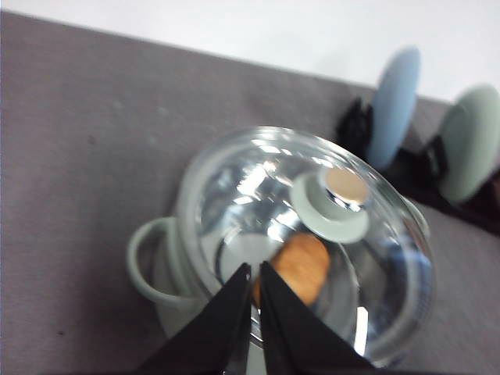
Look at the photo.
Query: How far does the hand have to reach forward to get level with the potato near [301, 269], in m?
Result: 0.173
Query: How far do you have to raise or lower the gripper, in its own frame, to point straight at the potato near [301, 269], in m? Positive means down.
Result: 0.113
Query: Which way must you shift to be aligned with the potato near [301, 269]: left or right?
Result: right
